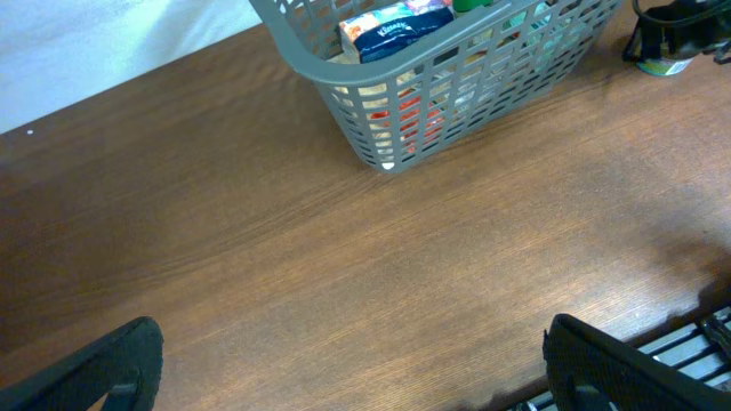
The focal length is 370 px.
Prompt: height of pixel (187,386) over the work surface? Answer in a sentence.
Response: Its height is 0.0 cm.

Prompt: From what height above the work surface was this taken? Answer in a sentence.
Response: The camera is at 49.9 cm.

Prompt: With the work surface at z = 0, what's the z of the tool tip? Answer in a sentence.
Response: The tips are 39.9 cm up.

